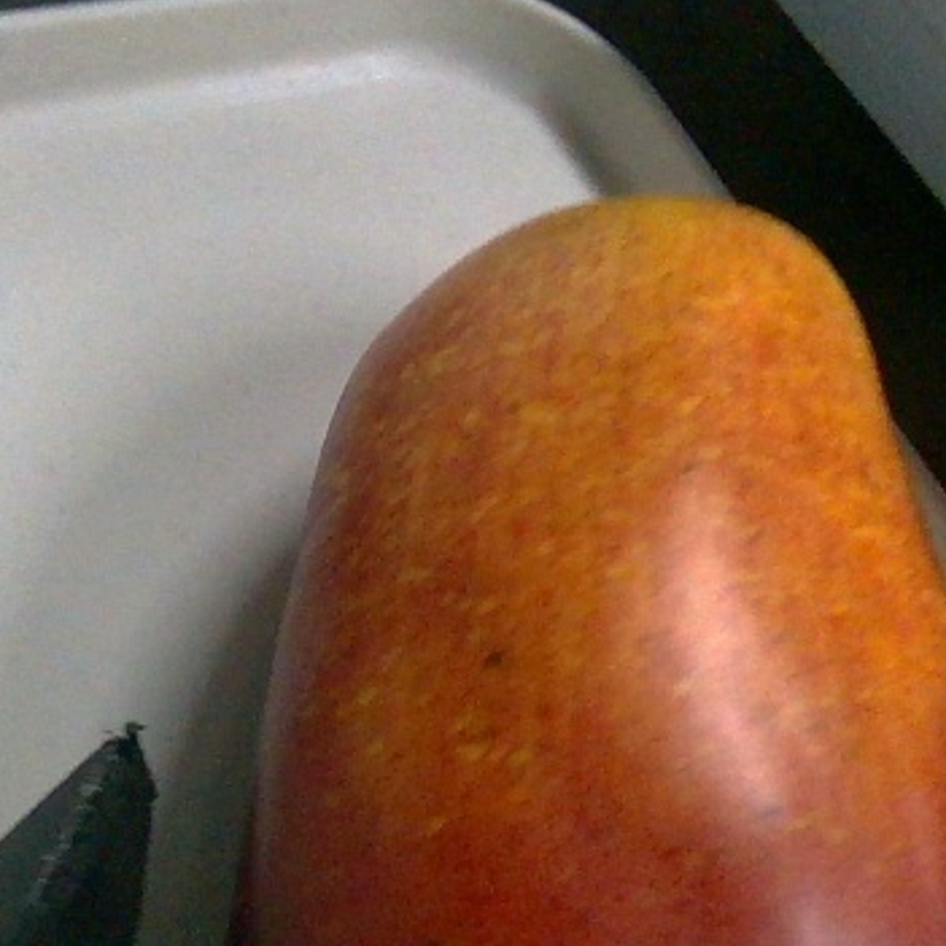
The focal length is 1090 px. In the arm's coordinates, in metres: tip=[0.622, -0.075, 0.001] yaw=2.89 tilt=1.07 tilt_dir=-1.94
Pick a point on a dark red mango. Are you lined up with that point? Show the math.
Dark red mango: pixel (661, 758)
Going straight down, the gripper lands at: (534, 782)
Error right in the image ≈ -0.002 m
Error up in the image ≈ -0.011 m (measured in the arm's xy plane; from this camera angle, the point appears above the landing spot)
Image right, in the arm's axes = (cos(yaw), sin(yaw)) = (cos(2.89), sin(2.89)) = (-0.969, 0.249)
Image up, in the arm's axes = (-sin(yaw), cos(yaw)) = (-0.249, -0.969)
Move = error right · image right + error up · image up = -0.002 · (-0.969, 0.249) + (-0.011) · (-0.249, -0.969) = (0.005, 0.010) m
Goal = tip + move = (0.622, -0.075) + (0.005, 0.010) = (0.627, -0.065) m
Distance to move = √(0.005² + 0.010²) = 0.011 m
Lined up (within 0.02 m)? 0.011 < 0.02, so yes
